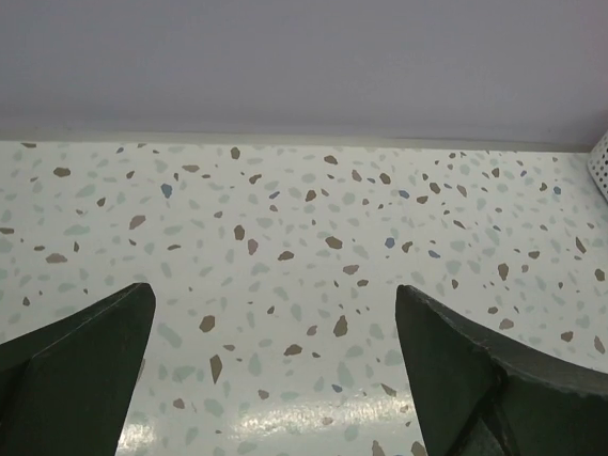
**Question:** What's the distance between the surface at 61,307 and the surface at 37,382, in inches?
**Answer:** 14.9 in

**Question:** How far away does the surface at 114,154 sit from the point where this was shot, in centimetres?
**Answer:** 50.9 cm

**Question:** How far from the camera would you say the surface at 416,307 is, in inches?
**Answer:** 4.9 in

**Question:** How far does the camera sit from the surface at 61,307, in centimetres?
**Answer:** 40.5 cm

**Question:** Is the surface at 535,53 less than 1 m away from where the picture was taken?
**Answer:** Yes

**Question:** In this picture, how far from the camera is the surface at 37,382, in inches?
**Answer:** 3.1 in

